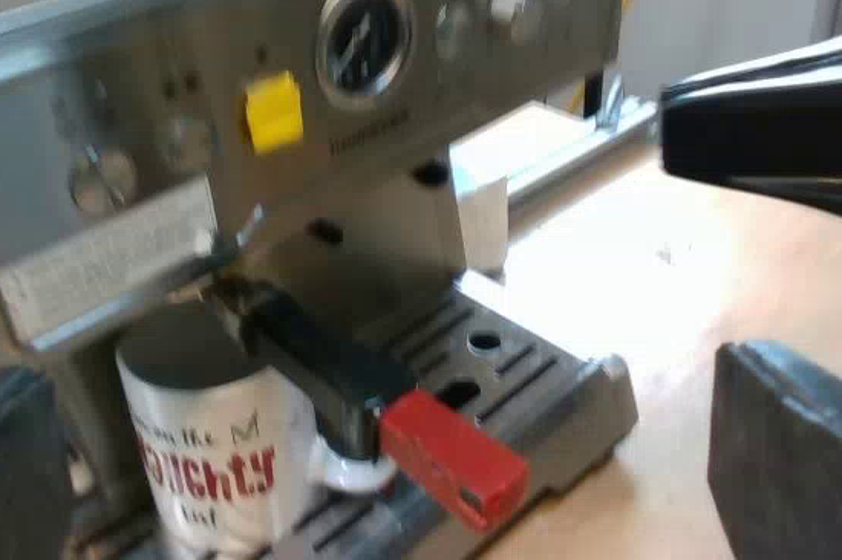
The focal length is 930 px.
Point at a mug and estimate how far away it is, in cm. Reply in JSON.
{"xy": [238, 459], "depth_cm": 39.4}
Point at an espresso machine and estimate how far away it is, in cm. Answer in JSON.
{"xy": [173, 100], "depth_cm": 27.6}
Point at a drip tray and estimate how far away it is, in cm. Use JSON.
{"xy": [561, 407], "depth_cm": 48.6}
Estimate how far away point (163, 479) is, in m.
0.410
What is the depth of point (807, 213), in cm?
72.6
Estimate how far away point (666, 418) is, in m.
0.552
